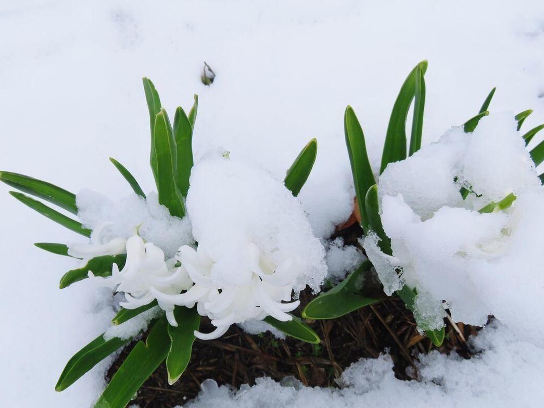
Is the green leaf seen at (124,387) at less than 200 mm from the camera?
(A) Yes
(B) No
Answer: B
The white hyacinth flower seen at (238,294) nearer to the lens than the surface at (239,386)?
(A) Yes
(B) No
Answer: A
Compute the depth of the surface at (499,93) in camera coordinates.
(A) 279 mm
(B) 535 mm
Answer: B
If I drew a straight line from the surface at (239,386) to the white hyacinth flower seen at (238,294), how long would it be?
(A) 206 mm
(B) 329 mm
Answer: A
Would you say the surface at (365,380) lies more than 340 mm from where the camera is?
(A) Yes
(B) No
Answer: A
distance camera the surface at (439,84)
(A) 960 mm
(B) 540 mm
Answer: B
